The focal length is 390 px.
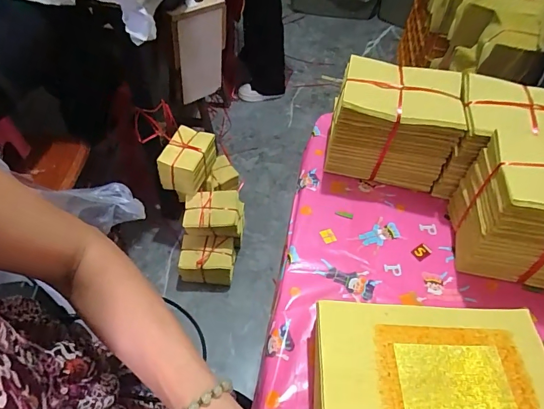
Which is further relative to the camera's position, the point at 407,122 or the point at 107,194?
the point at 107,194

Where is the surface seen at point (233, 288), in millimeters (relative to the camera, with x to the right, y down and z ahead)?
(-127, 278, 1287)

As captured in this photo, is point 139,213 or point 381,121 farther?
point 139,213

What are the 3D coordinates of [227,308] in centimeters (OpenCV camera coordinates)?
(-13.9, 33.0, 123.5)

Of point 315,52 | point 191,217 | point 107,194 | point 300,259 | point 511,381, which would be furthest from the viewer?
point 315,52

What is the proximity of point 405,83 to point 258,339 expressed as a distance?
2.966 ft

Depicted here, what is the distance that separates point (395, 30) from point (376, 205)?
2037mm

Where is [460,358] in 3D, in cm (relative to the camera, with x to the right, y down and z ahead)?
(18.8, 15.4, 38.5)

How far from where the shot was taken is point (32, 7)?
37.89 inches

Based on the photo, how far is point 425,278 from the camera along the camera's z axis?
495 mm

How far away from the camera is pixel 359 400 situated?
349mm

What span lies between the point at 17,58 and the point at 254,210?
2.834 ft

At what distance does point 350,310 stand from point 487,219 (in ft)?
0.62

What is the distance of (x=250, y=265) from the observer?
4.432 ft

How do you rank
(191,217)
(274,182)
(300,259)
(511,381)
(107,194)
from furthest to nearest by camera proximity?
1. (274,182)
2. (191,217)
3. (107,194)
4. (300,259)
5. (511,381)

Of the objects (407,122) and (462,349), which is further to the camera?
(407,122)

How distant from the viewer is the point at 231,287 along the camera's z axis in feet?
4.26

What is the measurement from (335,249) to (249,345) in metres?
0.78

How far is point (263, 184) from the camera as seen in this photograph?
1.61m

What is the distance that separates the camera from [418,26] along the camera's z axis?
5.844ft

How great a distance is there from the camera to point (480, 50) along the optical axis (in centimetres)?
131.4

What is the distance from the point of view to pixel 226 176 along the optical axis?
1.44 m

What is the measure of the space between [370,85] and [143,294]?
390mm
